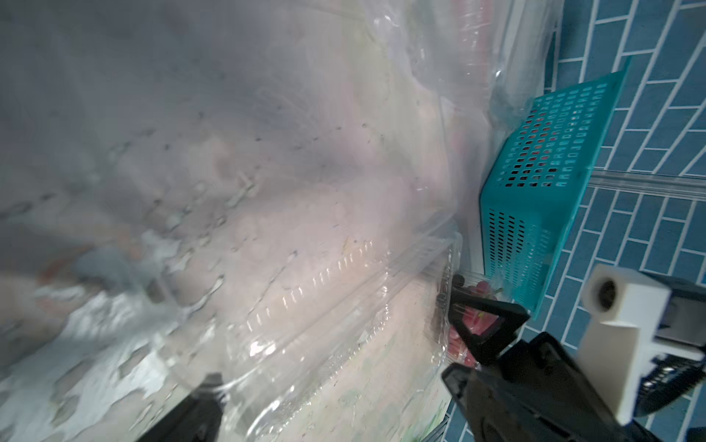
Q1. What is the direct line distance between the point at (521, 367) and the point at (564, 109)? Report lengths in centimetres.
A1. It comes to 33.4cm.

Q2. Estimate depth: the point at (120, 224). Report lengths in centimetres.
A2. 8.5cm.

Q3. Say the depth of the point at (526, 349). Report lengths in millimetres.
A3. 215mm from the camera.

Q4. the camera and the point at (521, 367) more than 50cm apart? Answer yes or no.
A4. no

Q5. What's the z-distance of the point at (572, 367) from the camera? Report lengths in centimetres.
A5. 18.6cm.

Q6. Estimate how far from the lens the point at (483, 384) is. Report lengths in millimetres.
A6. The depth is 80mm.

